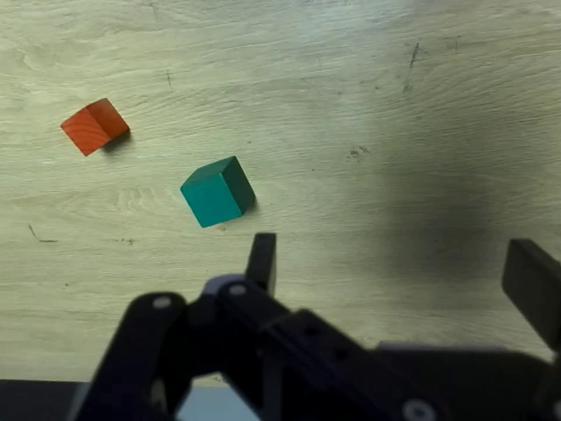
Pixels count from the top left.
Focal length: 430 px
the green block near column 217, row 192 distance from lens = 42.5 cm.
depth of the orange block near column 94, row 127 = 43.1 cm.
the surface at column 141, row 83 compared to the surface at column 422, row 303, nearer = The surface at column 141, row 83.
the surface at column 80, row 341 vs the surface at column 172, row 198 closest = The surface at column 172, row 198.
